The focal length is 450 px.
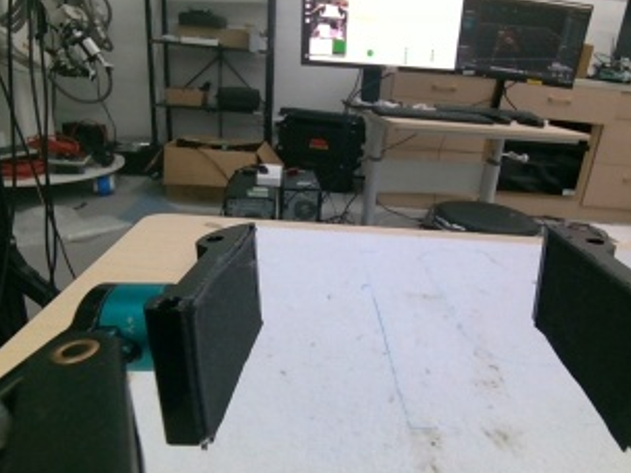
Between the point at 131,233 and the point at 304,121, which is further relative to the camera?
the point at 304,121

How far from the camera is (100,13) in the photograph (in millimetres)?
2821

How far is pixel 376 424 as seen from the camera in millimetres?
232

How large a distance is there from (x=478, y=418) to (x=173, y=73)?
3.174 m

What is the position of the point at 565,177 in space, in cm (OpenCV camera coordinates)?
(156.5, -37.0, 268.1)

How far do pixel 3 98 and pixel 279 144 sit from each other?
1.336 metres

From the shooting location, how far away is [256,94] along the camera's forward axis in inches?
110.40

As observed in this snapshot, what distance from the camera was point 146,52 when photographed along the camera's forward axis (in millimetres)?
2855

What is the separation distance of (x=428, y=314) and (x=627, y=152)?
2.905 m

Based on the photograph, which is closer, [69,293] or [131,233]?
[69,293]

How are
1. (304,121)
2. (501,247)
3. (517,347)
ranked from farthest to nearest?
(304,121)
(501,247)
(517,347)

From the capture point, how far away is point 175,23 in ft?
9.505

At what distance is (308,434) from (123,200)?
2.296 metres

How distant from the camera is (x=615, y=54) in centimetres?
268.2

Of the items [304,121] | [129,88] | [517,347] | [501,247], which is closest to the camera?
[517,347]

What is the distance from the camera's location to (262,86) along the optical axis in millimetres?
2976

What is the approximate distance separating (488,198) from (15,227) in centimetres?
196.9

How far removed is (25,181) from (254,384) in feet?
7.736

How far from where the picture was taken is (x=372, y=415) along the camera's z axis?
23.7 cm

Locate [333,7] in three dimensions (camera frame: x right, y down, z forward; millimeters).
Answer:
(65, -808, 1578)

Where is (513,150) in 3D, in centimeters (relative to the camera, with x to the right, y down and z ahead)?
(121.1, -52.6, 264.7)

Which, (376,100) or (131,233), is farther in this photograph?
(376,100)

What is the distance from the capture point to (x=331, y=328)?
1.029 ft
